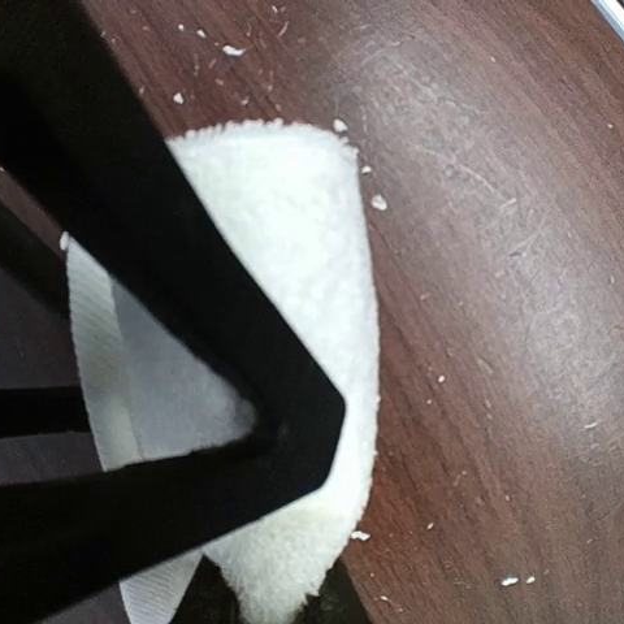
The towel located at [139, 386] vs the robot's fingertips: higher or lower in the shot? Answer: The towel located at [139, 386] is higher in the shot.
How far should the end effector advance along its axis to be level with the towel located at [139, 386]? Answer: 1.6 centimeters in the pointing direction.
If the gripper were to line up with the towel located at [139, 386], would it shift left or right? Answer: Easy: left.
